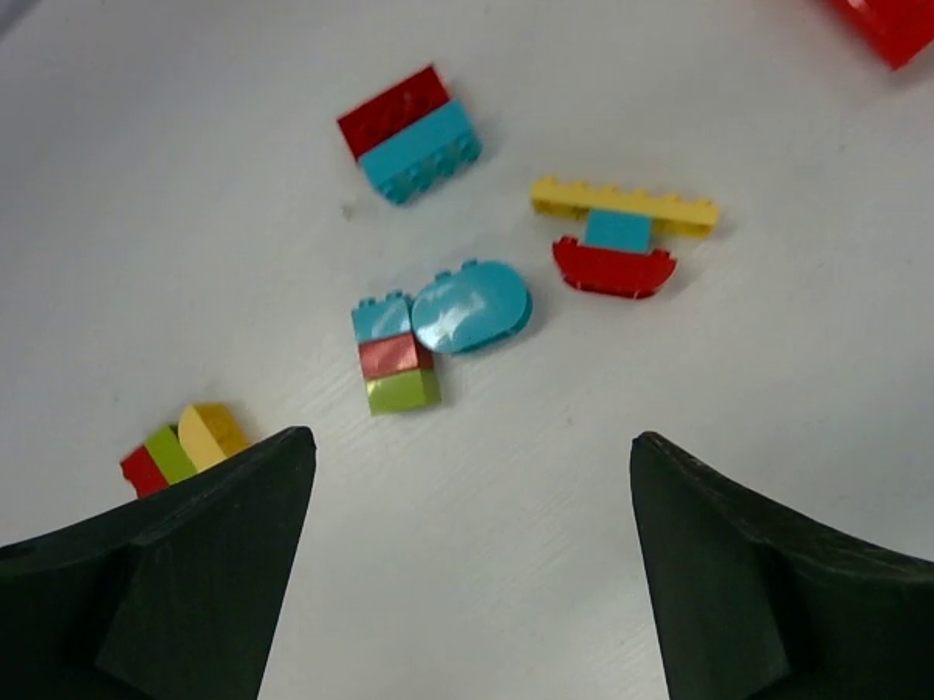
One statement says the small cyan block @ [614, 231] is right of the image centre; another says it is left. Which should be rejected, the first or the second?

the second

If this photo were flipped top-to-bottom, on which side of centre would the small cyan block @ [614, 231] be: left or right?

right

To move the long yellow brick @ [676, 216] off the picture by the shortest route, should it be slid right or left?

right

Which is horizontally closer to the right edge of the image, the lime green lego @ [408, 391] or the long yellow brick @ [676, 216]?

the long yellow brick

